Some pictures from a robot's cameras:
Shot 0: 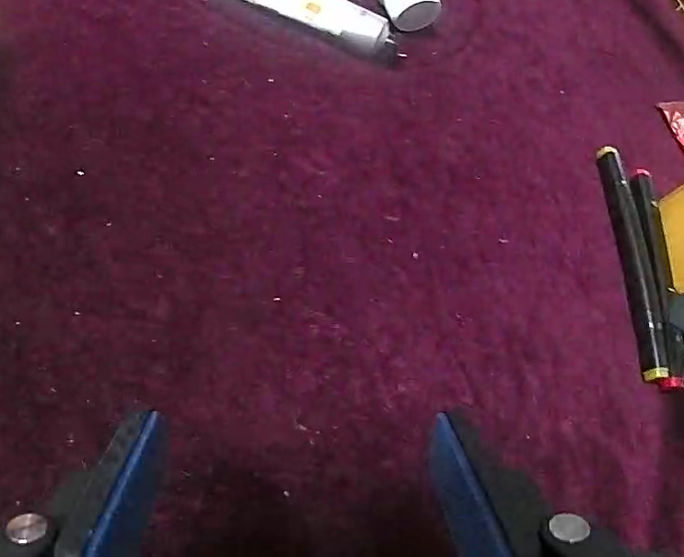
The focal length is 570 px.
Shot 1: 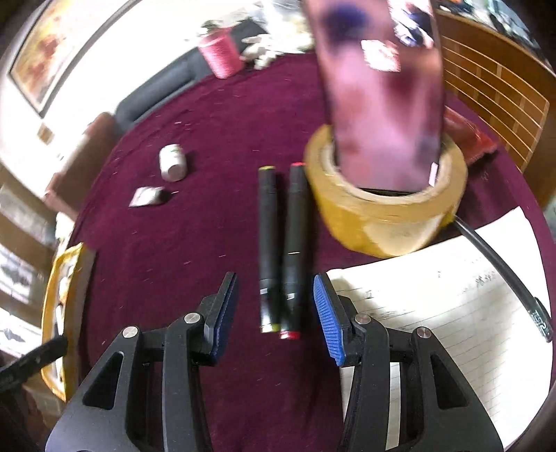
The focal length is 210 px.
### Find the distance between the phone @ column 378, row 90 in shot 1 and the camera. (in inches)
~3.3 inches.

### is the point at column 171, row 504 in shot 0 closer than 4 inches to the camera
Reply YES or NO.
NO.

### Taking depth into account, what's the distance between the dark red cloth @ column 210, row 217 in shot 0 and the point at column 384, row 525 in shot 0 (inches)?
~5.1 inches.

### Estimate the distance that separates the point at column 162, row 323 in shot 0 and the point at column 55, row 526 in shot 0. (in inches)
~4.6 inches.

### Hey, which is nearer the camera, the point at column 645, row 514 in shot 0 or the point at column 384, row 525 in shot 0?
The point at column 384, row 525 in shot 0.

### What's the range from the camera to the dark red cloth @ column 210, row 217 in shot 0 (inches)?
~8.3 inches.

